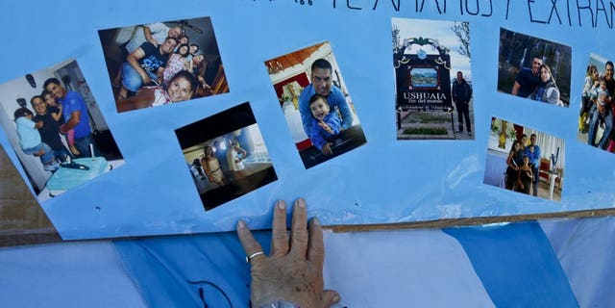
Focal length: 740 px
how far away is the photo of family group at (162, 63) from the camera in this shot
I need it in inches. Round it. 36
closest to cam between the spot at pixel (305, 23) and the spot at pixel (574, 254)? spot at pixel (305, 23)
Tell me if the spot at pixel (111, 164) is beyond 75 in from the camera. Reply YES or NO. NO
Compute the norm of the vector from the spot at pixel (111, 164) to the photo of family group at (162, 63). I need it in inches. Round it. 6
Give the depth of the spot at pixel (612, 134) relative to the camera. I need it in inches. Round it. 44
